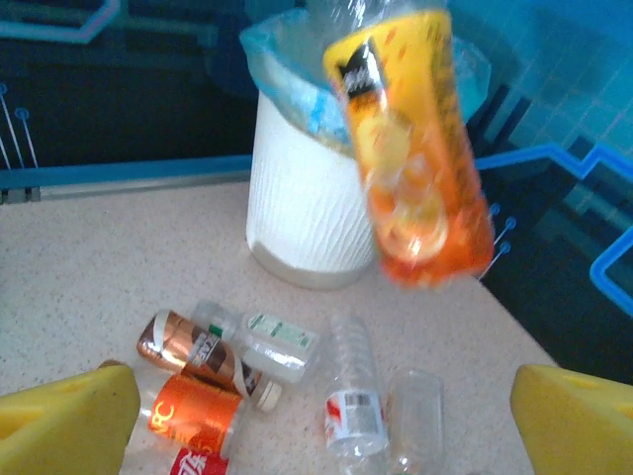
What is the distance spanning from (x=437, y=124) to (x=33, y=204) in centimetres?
62.0

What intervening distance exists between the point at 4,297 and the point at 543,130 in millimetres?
759

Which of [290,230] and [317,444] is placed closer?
[317,444]

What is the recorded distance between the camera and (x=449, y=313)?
2.068 feet

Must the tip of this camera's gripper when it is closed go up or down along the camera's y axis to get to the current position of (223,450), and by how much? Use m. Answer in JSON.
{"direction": "down", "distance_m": 0.161}

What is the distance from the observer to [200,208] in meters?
0.66

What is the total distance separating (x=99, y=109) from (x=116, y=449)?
0.68m

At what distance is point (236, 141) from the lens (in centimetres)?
79.7

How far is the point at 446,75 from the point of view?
176 mm

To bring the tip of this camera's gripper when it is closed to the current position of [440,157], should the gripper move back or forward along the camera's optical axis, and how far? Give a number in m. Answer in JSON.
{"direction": "forward", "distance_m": 0.088}

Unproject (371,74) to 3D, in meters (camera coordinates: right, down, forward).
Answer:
(0.024, -0.075, 0.173)

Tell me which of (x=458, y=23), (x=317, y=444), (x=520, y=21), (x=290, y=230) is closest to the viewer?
(x=317, y=444)

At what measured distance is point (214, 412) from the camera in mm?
366

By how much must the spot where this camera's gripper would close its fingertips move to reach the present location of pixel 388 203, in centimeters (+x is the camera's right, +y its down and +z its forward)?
(3.3, -5.4, 10.0)

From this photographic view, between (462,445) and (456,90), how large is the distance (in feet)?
1.46

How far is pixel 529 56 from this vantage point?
22.65 inches

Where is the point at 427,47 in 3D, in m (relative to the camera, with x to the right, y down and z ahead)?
(0.048, -0.084, 0.168)

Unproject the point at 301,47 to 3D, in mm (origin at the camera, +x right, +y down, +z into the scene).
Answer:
(-23, -266, 530)

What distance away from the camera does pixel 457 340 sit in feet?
1.95

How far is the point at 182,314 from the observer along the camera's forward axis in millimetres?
504

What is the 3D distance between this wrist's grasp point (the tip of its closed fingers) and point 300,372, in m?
0.37

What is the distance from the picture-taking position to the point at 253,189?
548mm

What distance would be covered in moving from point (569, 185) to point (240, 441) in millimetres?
555

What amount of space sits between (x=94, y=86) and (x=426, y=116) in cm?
61.4

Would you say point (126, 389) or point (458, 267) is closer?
point (126, 389)

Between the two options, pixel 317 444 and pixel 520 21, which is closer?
pixel 317 444

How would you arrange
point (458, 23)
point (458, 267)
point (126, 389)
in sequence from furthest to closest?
1. point (458, 23)
2. point (458, 267)
3. point (126, 389)
